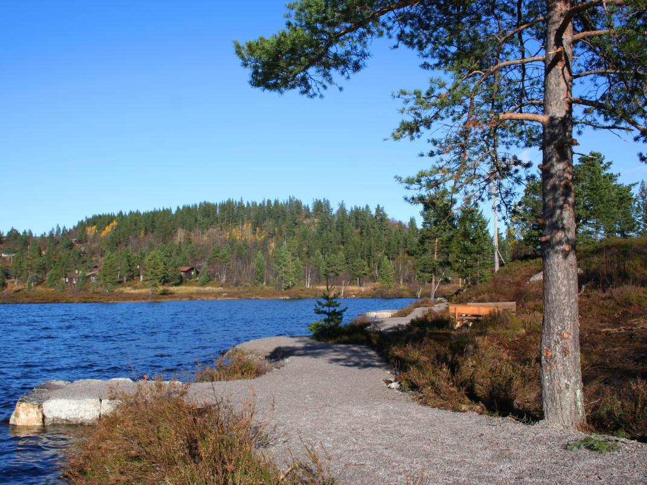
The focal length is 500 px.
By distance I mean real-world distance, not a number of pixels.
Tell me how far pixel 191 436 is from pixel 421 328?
1238 centimetres

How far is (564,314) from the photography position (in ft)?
20.6

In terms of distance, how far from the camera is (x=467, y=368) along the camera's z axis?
30.8 ft

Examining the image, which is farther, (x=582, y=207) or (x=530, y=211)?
(x=582, y=207)

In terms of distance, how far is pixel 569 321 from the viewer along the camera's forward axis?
6.27 meters

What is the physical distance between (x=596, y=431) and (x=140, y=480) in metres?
5.47

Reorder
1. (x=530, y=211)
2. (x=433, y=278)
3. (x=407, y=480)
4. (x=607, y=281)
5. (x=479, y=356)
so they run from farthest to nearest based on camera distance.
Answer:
(x=433, y=278) > (x=607, y=281) > (x=479, y=356) > (x=530, y=211) > (x=407, y=480)

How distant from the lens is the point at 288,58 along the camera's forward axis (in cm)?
813

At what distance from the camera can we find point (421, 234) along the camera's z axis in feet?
116

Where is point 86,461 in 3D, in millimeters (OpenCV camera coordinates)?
(-3235, 2994, 6891)

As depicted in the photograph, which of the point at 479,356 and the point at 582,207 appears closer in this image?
the point at 479,356

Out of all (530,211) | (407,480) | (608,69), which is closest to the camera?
(407,480)

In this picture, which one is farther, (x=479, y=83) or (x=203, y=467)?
(x=479, y=83)

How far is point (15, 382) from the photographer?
618 inches

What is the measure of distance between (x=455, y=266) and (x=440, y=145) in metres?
31.8

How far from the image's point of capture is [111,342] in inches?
1035

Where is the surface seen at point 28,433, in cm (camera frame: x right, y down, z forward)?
(-588, 381, 1007)

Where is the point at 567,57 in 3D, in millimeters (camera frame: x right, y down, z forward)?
(3176, -2412, 6437)

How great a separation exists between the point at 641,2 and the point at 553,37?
4.16ft

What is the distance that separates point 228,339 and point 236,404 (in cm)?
1863

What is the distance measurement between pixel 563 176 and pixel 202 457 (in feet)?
17.8

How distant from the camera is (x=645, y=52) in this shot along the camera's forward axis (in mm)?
5714

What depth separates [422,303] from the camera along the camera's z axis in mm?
33178
